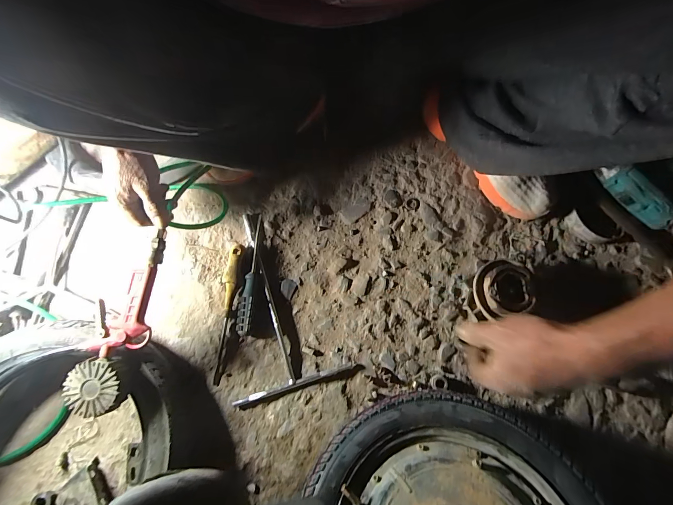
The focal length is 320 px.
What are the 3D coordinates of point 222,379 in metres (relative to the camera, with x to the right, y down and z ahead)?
(-0.177, 0.197, 0.498)

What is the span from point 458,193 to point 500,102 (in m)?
0.164

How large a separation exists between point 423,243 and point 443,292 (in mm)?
88

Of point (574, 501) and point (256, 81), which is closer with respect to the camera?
point (574, 501)

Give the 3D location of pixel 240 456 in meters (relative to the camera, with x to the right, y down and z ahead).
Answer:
(-0.143, 0.304, 0.477)

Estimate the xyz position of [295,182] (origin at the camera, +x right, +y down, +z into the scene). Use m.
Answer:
(-0.074, -0.126, 0.573)

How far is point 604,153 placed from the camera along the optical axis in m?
0.339

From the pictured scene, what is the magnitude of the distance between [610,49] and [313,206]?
40.8 cm

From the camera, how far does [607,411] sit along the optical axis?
0.497 metres

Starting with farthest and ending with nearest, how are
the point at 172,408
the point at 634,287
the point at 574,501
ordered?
the point at 634,287, the point at 172,408, the point at 574,501

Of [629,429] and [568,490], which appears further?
[629,429]

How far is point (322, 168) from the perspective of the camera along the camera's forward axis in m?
0.572

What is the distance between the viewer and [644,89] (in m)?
0.270

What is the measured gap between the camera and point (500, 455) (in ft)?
1.305

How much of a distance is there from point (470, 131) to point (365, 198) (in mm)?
191

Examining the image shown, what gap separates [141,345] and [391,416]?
1.158 feet

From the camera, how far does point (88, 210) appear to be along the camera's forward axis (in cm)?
57.0

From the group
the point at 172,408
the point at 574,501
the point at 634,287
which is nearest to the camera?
the point at 574,501

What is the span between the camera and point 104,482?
466 millimetres

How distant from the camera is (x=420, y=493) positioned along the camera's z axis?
1.216 ft

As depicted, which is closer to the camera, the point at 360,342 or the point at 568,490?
the point at 568,490

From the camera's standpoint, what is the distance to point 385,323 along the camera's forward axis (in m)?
0.518

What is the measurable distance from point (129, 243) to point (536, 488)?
28.72 inches
